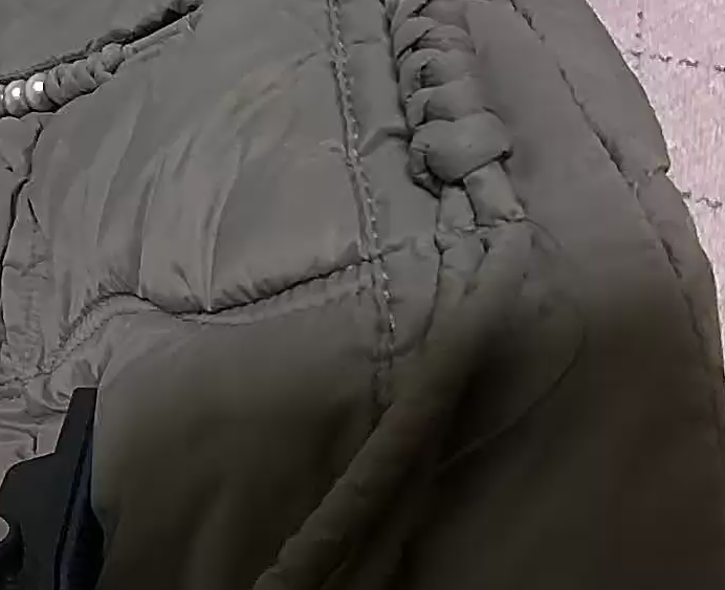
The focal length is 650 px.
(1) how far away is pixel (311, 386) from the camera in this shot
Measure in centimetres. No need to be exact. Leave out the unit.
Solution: 7
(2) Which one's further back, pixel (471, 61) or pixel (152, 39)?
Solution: pixel (152, 39)
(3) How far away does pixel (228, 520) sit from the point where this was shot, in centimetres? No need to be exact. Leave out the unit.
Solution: 7
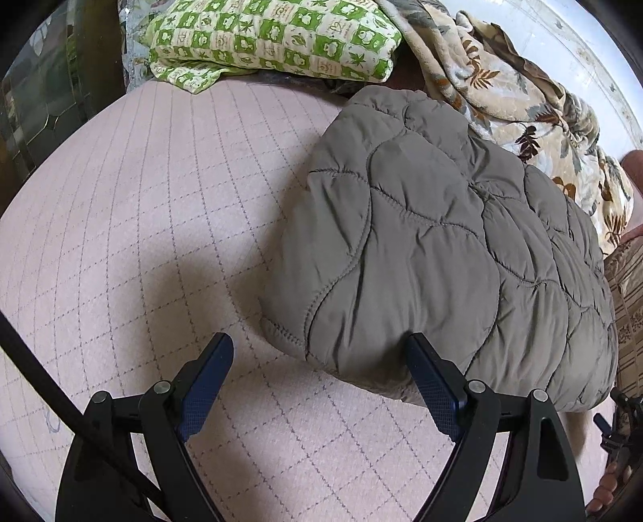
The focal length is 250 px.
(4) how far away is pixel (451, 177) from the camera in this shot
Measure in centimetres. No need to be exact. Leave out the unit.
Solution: 15
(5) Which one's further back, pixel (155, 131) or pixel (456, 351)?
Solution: pixel (155, 131)
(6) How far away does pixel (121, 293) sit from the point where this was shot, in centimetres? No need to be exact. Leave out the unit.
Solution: 15
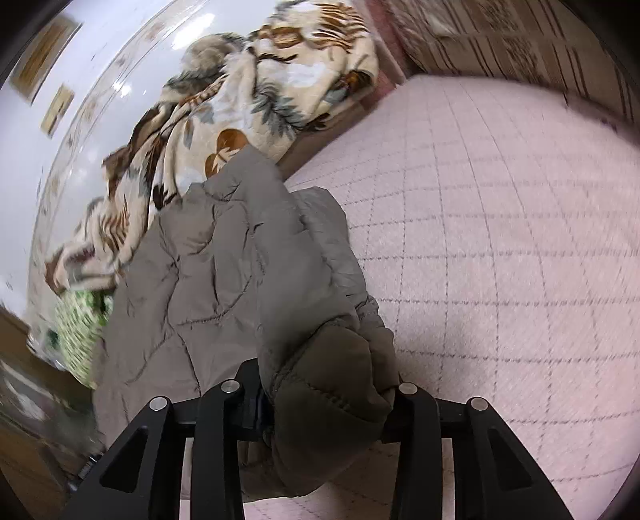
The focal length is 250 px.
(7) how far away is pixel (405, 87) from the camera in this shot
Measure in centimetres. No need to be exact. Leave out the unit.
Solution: 35
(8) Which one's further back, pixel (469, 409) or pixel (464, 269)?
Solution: pixel (464, 269)
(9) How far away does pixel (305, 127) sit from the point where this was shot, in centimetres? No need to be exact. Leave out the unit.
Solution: 34
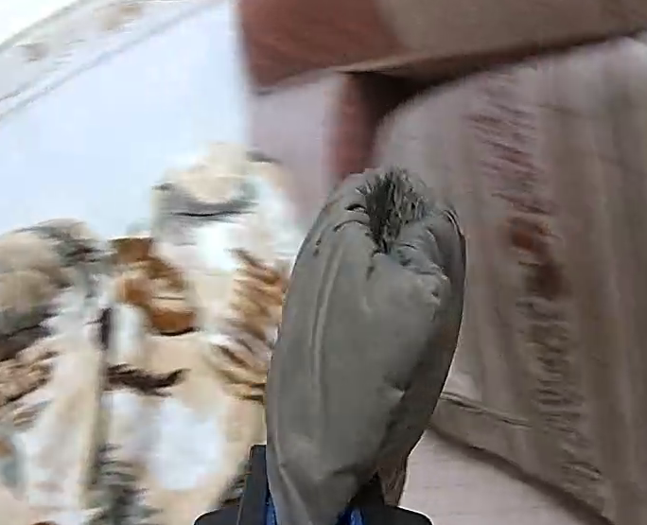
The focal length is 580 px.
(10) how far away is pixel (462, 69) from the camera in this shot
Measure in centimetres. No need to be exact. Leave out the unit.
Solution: 39
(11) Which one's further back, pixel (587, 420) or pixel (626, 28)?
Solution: pixel (587, 420)
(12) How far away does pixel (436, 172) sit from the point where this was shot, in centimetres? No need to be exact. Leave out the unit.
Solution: 43
